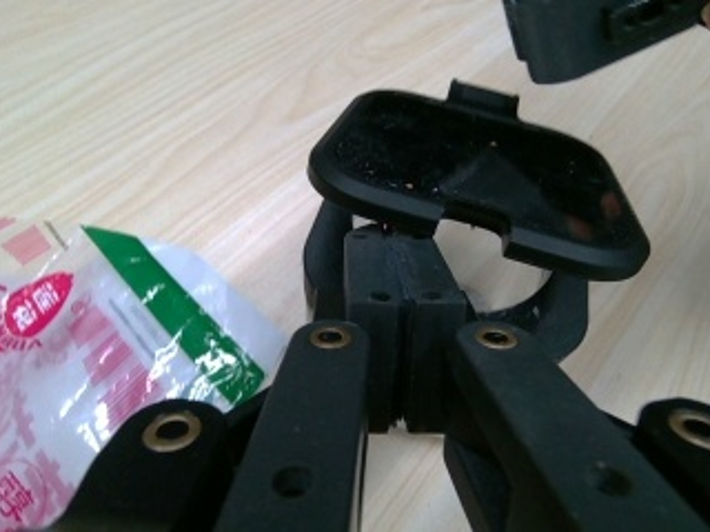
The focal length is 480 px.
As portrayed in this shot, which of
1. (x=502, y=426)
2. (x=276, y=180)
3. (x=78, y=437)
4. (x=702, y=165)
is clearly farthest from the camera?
(x=702, y=165)

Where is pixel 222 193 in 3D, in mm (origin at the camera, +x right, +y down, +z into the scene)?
(-66, -36, 240)

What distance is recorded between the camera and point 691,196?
0.880 feet

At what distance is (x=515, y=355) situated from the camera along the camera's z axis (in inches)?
2.82

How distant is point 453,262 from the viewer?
0.228 metres

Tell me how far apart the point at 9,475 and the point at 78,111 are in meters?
0.208

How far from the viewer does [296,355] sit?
0.236ft

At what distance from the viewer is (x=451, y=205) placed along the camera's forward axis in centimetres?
12.7

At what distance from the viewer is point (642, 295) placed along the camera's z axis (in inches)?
8.93

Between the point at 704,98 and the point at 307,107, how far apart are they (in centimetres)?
26.7

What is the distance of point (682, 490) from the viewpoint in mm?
53

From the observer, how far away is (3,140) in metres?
0.249

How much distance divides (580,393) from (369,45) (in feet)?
1.012

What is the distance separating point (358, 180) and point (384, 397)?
5.9cm

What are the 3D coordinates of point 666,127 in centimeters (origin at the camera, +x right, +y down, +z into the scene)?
(19.6, -8.7, 30.1)

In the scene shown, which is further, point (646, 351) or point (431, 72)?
point (431, 72)

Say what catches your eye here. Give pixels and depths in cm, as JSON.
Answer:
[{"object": "tilted lid", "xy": [471, 182], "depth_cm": 13.3}]

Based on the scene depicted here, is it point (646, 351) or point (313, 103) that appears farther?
point (313, 103)
